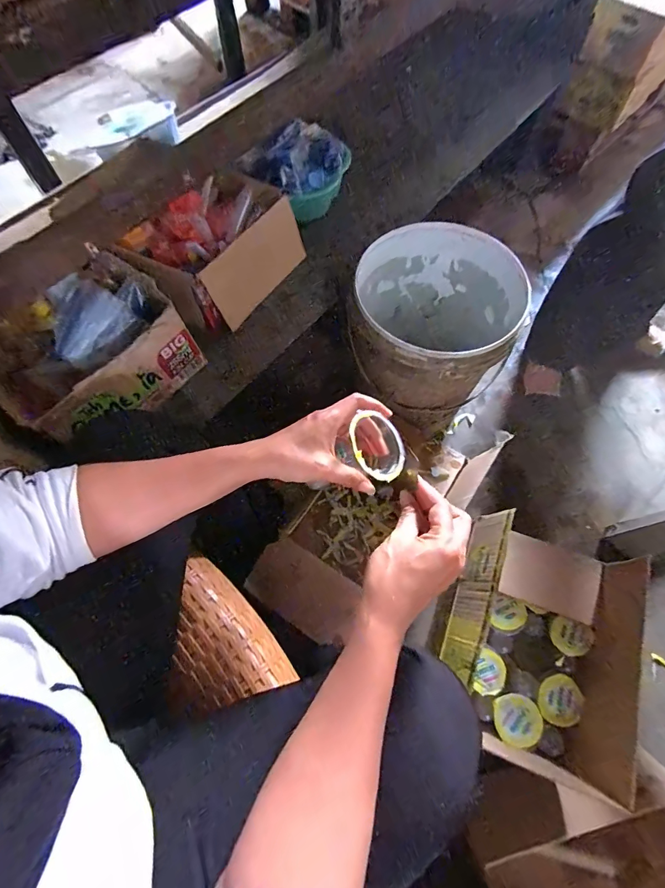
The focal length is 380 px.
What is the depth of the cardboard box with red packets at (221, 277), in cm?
70.8
